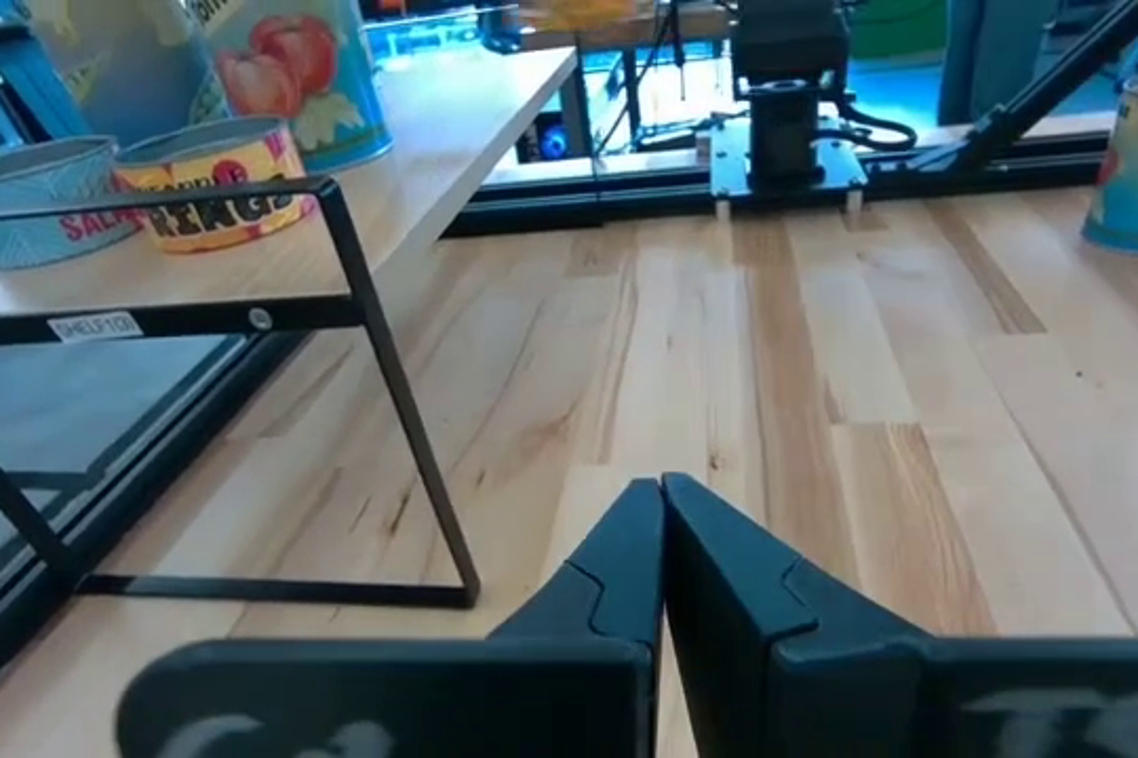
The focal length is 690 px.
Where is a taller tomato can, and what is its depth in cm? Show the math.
Location: (287, 49)
Edge pixels: (228, 94), (367, 59)
Span in the image = sqrt((367 - 228)^2 + (94 - 59)^2) = 143 px
Real span: about 6.1 cm
Distance = focal length * real span / span in the image = 690 * 6.1 / 143 = 29.4 cm
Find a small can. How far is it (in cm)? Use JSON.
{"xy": [17, 177], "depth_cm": 25.4}
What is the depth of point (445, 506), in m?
0.261
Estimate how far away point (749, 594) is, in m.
0.066
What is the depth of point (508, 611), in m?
0.280
